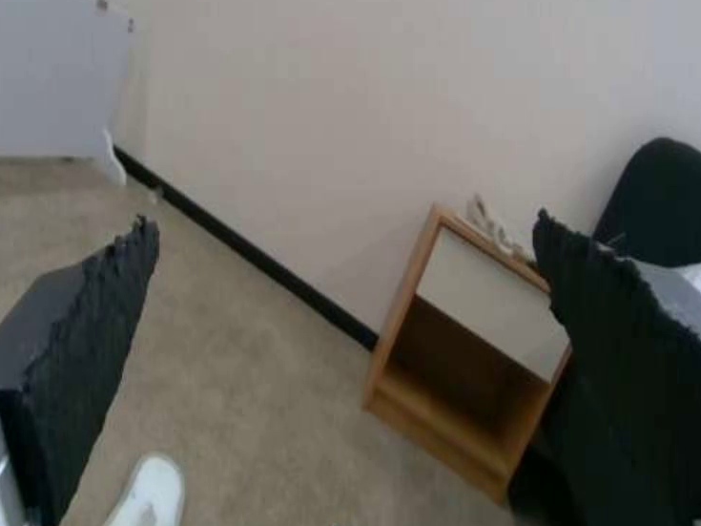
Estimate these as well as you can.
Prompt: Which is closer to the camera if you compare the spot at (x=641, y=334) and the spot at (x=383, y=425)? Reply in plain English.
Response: Between the spot at (x=641, y=334) and the spot at (x=383, y=425), the one that comes first in depth is the spot at (x=641, y=334).

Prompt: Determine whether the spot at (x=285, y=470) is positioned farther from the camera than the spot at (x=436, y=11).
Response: No

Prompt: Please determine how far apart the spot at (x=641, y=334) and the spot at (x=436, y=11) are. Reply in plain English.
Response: A string stretched from the spot at (x=641, y=334) to the spot at (x=436, y=11) would measure 4.8 feet.

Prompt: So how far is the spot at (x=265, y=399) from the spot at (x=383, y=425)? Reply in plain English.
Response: The spot at (x=383, y=425) lies at a distance from the spot at (x=265, y=399) of about 1.1 feet.

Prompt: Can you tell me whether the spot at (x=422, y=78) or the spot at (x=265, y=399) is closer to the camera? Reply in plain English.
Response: Of the spot at (x=422, y=78) and the spot at (x=265, y=399), the camera is closer to the spot at (x=265, y=399).

